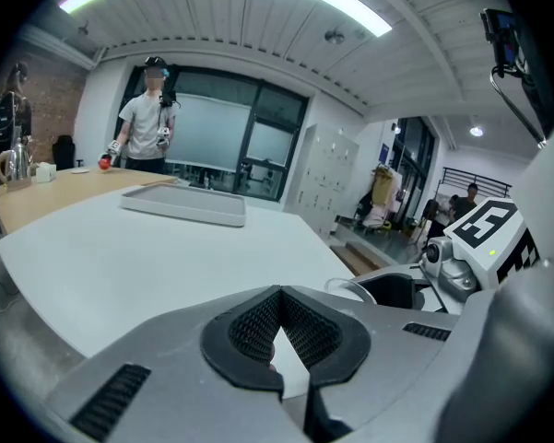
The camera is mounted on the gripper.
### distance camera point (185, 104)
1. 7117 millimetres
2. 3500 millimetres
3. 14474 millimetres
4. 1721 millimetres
4. 1721 millimetres

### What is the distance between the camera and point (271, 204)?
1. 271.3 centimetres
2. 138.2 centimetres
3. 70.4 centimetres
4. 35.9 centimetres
1. 271.3 centimetres

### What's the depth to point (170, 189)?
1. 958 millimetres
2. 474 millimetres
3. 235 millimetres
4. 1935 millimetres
2. 474 millimetres

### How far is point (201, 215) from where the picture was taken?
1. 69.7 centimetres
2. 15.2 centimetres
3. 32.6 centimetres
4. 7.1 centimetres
3. 32.6 centimetres

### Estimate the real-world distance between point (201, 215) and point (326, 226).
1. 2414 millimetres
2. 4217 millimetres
1. 2414 millimetres

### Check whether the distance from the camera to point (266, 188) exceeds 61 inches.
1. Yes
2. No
1. Yes

